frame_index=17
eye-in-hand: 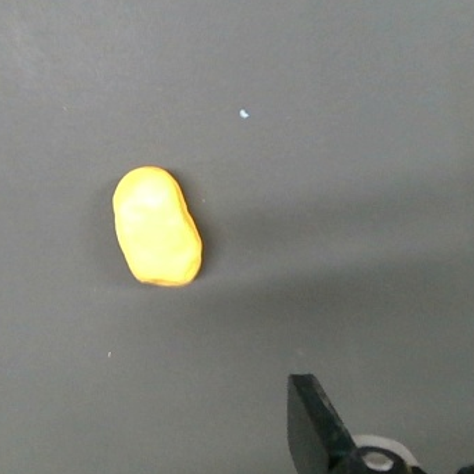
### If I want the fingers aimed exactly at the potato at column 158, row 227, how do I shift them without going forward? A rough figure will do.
Approximately 4mm to the right and 29mm up.

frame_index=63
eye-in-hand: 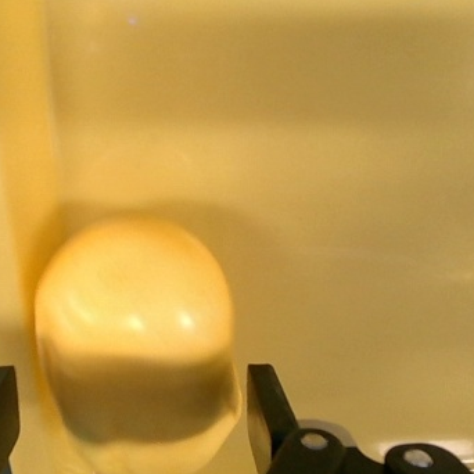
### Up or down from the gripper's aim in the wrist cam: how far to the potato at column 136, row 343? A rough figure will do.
Should be 29mm up.

